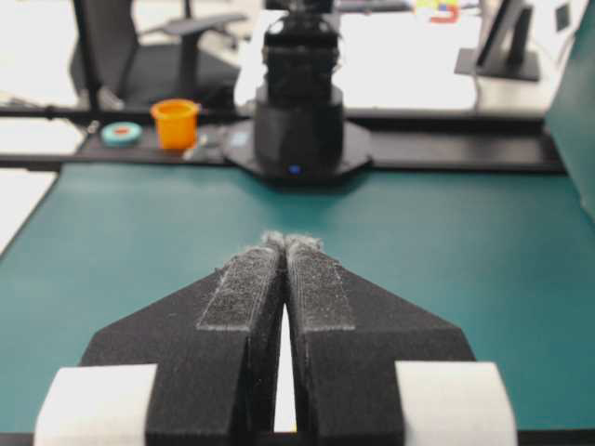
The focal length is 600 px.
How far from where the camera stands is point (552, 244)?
2.302 ft

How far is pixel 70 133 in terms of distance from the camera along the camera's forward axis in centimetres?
95.5

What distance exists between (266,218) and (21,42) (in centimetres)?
251.2

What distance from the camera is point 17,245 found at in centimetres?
67.1

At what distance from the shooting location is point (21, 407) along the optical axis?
0.48 m

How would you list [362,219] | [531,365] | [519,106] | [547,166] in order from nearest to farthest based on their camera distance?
[531,365]
[362,219]
[547,166]
[519,106]

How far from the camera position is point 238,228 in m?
0.71

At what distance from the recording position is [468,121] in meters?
0.97

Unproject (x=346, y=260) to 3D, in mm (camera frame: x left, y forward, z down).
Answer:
(-57, 661, 31)

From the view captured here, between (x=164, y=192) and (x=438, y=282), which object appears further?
(x=164, y=192)

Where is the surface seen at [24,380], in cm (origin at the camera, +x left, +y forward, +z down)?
(22.6, 50.6, 12.4)

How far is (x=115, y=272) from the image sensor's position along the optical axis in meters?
0.63

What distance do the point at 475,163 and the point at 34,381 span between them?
632 millimetres

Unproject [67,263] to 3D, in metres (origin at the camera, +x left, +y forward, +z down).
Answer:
(0.242, 0.645, 0.033)

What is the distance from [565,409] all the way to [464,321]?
0.396 ft

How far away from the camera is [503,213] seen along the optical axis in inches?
29.89

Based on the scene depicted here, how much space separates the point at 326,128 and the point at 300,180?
0.243ft

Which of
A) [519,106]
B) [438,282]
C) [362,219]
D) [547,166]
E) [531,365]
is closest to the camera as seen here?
[531,365]

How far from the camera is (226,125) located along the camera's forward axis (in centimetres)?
93.9

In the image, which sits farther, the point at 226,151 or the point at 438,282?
the point at 226,151

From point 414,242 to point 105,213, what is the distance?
37.1 cm

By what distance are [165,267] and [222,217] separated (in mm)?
114
